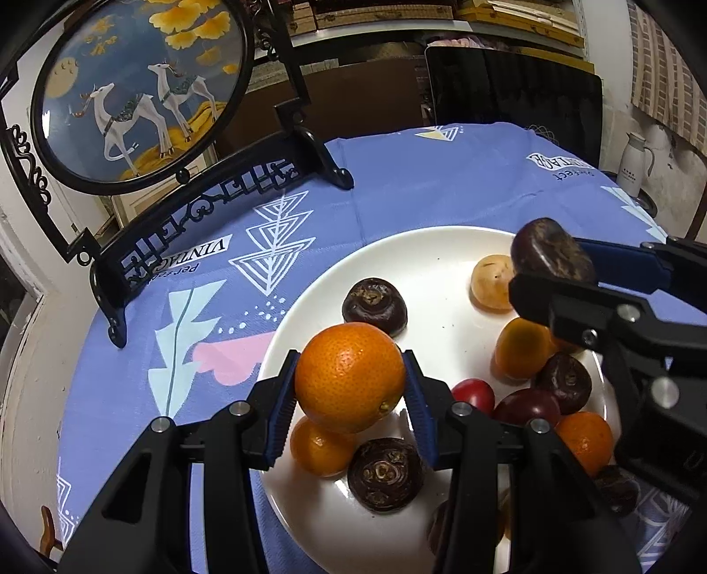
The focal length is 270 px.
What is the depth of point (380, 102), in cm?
84.9
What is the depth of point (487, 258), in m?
0.178
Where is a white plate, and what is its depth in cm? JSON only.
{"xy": [431, 264], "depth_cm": 20.8}
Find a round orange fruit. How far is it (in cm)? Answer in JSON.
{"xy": [349, 373], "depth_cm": 8.7}
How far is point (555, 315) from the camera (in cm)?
6.3
